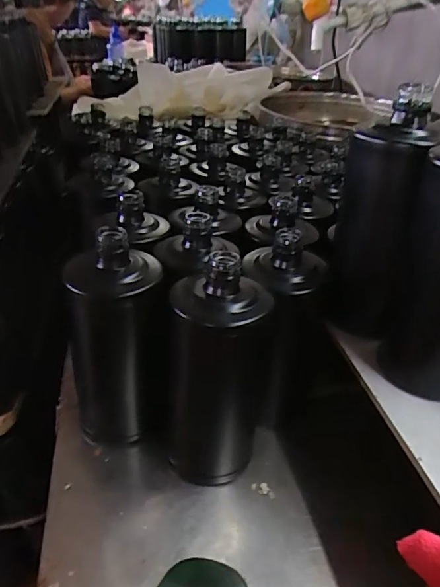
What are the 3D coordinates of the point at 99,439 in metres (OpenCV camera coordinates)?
(-0.113, 0.137, 0.421)

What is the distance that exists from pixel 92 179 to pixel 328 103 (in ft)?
2.236

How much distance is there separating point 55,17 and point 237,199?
217.2 centimetres

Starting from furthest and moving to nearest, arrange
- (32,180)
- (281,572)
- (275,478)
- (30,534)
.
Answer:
(32,180), (30,534), (275,478), (281,572)

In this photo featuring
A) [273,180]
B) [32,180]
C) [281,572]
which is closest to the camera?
[281,572]

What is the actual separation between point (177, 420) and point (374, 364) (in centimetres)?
18.9

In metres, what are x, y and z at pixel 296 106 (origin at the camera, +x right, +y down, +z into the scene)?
(0.171, -0.416, 1.001)

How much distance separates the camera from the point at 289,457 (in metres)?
0.414

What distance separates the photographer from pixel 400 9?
839 mm

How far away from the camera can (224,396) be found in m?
0.418

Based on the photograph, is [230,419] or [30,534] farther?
[30,534]

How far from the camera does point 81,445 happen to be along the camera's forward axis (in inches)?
16.45

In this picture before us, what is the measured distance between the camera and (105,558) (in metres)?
0.332

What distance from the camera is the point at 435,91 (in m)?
0.777

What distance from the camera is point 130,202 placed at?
442mm

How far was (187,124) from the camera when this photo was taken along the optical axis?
83.2 centimetres

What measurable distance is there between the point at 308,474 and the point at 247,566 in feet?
0.326

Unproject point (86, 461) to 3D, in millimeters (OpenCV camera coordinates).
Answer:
(-119, 150, 403)

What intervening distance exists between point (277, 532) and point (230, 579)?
54mm

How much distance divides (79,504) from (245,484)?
13.9cm

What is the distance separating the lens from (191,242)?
0.388m

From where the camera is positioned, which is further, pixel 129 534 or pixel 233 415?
pixel 233 415
